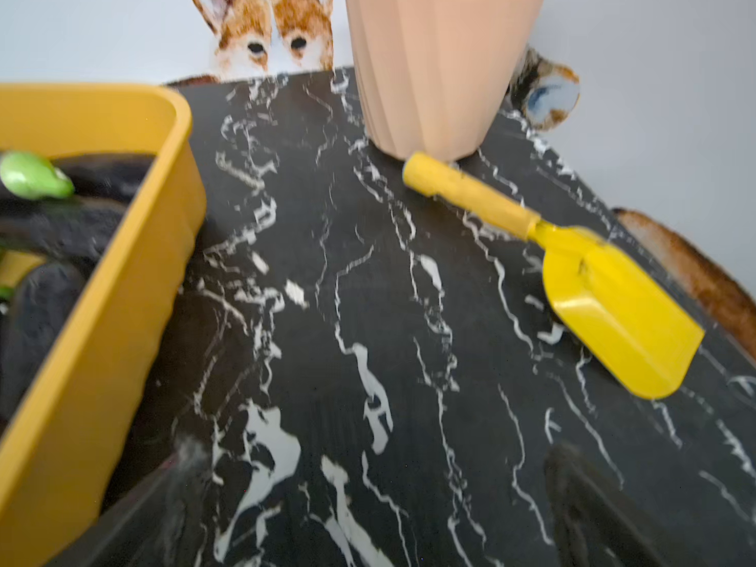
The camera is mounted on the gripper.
<question>Should a rope on the dark eggplant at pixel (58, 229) be pulled rightwards to centre it in the frame?</question>
<answer>yes</answer>
<question>To spot the dark eggplant near the end of an edge-to-edge sweep of the photo, should the sweep begin at the right or left edge?</question>
<answer>right</answer>
